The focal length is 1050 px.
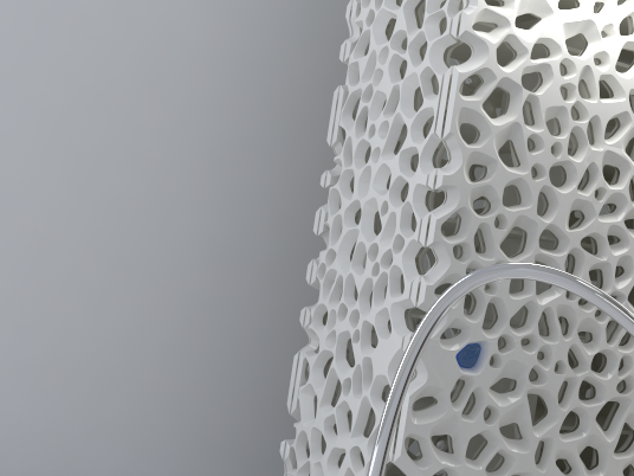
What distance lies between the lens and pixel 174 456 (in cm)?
667

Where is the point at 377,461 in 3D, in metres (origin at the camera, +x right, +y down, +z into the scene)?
(0.22, 0.80, 3.71)

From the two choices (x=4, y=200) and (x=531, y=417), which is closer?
(x=531, y=417)

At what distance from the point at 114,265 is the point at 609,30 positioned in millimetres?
3197

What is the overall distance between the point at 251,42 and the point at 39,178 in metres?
1.60

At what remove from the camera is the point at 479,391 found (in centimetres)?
495

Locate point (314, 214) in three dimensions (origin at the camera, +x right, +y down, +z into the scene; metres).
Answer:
(-0.02, -0.15, 7.02)

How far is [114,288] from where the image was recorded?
254 inches

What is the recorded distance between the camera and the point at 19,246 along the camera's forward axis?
6197 mm

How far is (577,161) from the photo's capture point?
5.12 m

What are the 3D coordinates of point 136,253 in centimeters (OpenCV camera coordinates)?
(-111, 10, 650)

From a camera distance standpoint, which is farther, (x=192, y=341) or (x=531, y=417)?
(x=192, y=341)

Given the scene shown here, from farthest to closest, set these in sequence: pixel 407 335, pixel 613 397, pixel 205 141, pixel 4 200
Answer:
pixel 205 141
pixel 4 200
pixel 613 397
pixel 407 335

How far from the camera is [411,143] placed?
5.07 m

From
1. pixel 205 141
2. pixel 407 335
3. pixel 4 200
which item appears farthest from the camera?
pixel 205 141

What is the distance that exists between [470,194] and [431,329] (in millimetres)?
1307

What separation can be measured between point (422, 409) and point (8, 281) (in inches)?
106

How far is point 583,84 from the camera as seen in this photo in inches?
204

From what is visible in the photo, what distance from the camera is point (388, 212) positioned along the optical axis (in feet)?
17.0

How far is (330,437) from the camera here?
5.41m

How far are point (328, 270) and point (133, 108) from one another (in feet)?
5.61

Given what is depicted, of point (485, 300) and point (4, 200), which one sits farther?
point (4, 200)

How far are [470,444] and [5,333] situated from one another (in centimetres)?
277
